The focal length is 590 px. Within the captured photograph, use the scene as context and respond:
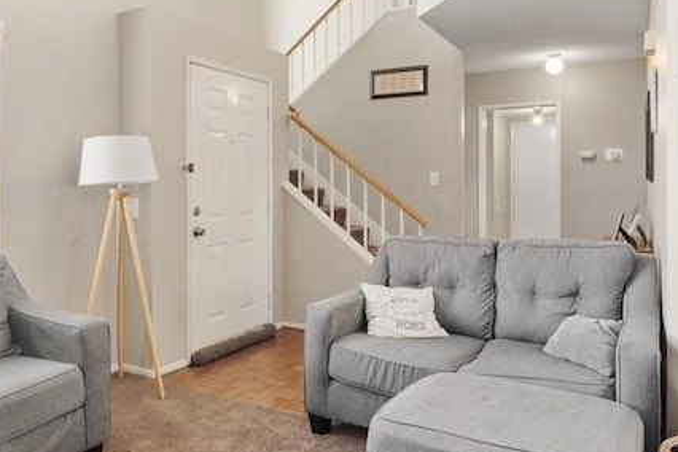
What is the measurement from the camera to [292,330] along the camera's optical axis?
479cm

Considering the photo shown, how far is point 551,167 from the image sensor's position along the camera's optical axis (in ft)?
23.3

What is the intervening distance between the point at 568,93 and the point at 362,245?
2.88m

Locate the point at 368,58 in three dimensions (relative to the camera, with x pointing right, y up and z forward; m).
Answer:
(0.29, 1.66, 5.72)

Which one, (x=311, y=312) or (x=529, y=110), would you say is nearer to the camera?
(x=311, y=312)

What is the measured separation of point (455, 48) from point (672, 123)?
127 inches

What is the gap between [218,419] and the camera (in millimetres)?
2996

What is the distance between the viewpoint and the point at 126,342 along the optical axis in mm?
3727

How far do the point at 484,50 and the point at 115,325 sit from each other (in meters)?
3.91

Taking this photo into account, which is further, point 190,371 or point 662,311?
point 190,371

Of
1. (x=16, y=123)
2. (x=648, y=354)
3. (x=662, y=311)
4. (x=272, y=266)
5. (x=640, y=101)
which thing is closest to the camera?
(x=648, y=354)

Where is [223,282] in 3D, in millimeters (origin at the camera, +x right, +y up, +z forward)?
(-822, -398, 4170)

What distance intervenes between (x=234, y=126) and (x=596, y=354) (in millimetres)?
2797

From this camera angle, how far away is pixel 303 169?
5.54 m

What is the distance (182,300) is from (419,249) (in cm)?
160

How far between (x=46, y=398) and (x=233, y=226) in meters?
2.14

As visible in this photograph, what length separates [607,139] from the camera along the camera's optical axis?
5863mm

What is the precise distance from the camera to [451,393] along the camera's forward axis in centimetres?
215

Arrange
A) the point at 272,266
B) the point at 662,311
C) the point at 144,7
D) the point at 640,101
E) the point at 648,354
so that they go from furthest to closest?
the point at 640,101
the point at 272,266
the point at 144,7
the point at 662,311
the point at 648,354

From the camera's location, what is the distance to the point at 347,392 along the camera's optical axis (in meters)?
2.76

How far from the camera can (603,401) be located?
2.11 meters

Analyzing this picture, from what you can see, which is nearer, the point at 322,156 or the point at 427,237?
the point at 427,237

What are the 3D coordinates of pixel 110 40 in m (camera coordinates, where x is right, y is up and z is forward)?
(-1.45, 1.18, 3.61)
